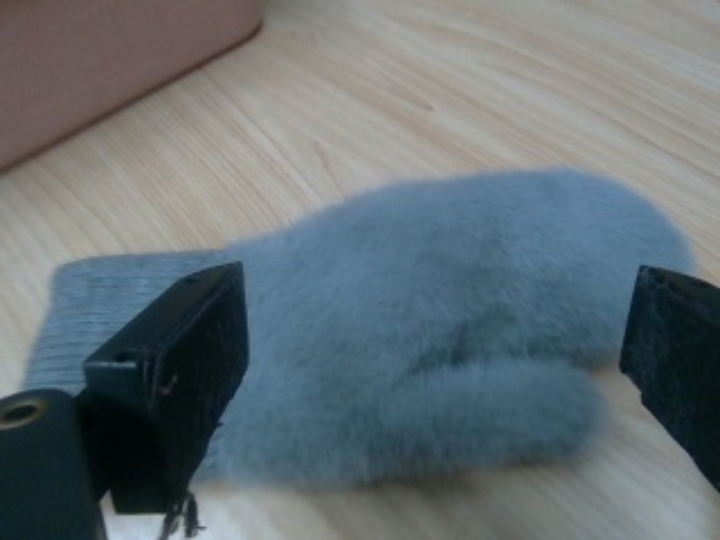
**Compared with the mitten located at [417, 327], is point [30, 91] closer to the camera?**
No

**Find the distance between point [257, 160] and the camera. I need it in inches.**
9.5 inches

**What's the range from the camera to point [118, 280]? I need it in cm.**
16.7 centimetres

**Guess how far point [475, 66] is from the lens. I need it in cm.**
26.7 centimetres

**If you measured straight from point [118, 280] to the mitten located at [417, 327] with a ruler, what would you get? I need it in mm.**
101 millimetres

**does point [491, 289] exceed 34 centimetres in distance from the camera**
No

